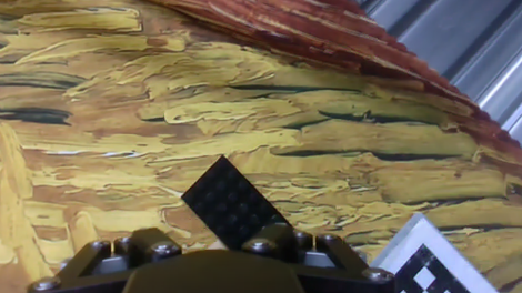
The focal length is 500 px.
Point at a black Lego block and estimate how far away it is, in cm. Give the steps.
Position in the image: (223, 199)
Edges: (213, 231), (256, 189)
Size in pixels = √((256 - 213)² + (231 - 189)²) = 60 px
Real size ≈ 3.1 cm
Depth = focal length · real size / size in pixels = 500 · 3.1 / 60 = 25.8 cm
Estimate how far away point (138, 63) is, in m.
0.271
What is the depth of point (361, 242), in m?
0.263
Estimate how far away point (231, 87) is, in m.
0.268
